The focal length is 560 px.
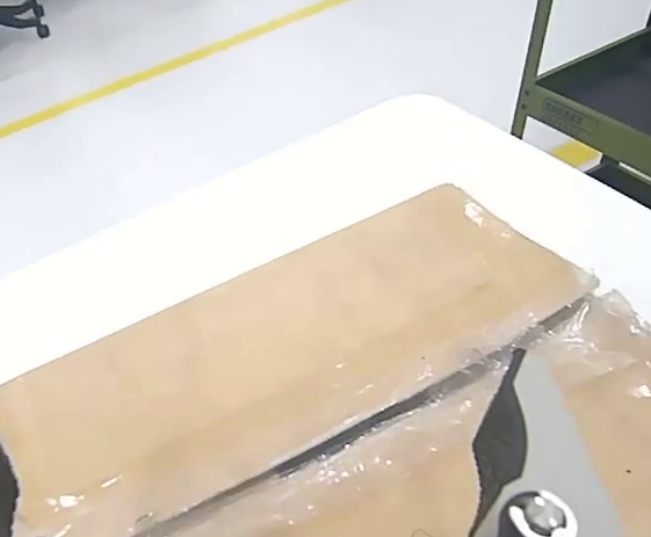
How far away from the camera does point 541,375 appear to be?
0.388ft

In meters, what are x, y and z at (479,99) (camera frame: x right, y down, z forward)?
(0.510, -0.565, 2.027)

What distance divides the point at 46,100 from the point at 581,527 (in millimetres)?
2587

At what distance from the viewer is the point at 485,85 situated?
2.09 meters

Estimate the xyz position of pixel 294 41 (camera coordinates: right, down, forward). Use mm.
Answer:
(-138, -969, 2470)

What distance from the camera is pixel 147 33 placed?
8.744 feet

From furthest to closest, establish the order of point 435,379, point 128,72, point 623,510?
point 128,72
point 435,379
point 623,510

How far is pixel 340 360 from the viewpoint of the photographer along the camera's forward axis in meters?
0.27

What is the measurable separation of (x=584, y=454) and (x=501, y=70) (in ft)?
7.43

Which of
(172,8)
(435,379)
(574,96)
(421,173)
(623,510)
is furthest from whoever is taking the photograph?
(172,8)

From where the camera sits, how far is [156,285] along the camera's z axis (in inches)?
21.63

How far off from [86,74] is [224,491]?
2579 mm

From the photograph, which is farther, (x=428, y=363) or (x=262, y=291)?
(x=262, y=291)

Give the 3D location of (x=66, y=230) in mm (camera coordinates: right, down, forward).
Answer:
(-789, -124, 1618)

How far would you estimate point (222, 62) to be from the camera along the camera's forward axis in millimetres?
2376

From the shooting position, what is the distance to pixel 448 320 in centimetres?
28.7

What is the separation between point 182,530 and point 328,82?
6.980 feet

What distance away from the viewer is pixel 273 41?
248.7cm

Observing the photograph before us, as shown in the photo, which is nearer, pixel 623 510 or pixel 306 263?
pixel 623 510

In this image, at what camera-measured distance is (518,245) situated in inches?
12.84

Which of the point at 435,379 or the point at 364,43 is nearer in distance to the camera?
the point at 435,379

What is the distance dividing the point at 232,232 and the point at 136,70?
2.10m

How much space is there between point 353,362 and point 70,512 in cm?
14.8
